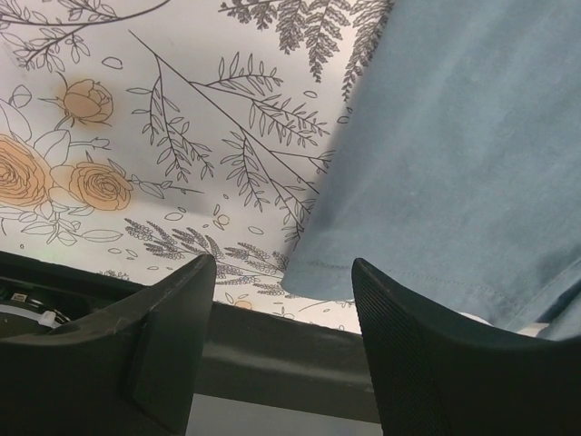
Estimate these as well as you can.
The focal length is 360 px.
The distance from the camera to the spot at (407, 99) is 0.133 metres.
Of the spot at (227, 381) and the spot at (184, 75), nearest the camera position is the spot at (184, 75).
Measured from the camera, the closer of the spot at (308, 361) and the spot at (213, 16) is the spot at (213, 16).
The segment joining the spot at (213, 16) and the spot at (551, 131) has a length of 0.136 metres.
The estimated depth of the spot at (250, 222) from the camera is 0.172 metres.
